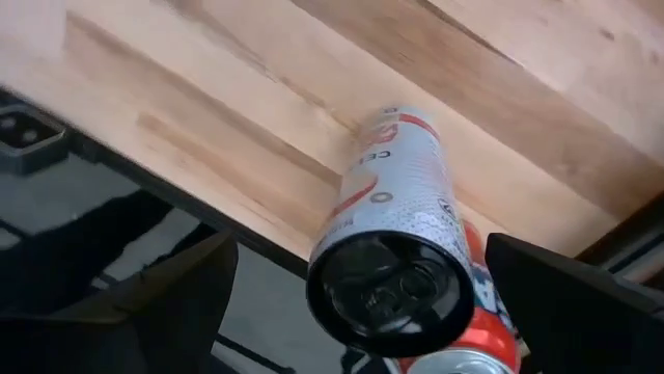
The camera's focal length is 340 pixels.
Operator: How far to the side of the end effector does the can at pixel (390, 281) lie? Use centimeters. Format: JSON Count right as positive.
Robot: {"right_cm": 0.6}
Operator: In the wrist camera, up or down from the end effector centerline, how far is the can at pixel (390, 281)? Use centimeters. Format: JSON Use signs: + is up.
Robot: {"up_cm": -0.9}
Operator: How far does the can at pixel (390, 281) lie from the point of view of this shot? Use centimeters. Format: JSON
Robot: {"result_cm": 10.6}
